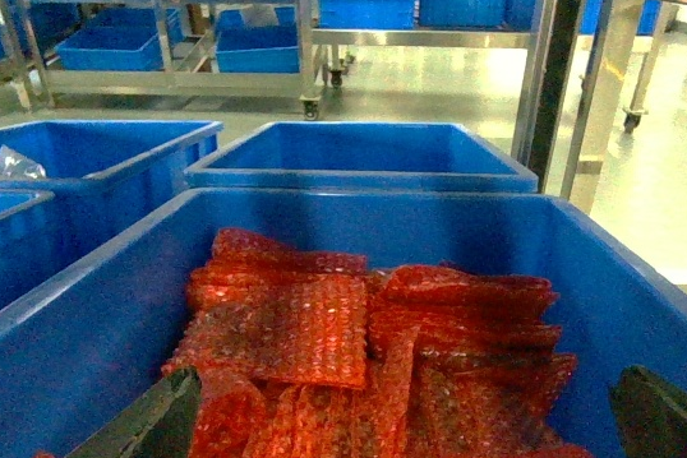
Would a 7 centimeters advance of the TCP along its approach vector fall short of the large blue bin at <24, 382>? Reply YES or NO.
YES.
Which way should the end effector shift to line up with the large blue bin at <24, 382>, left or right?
Left.
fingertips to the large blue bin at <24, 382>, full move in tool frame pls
Left by 16.8 centimeters, then down by 9.9 centimeters, then forward by 10.4 centimeters.
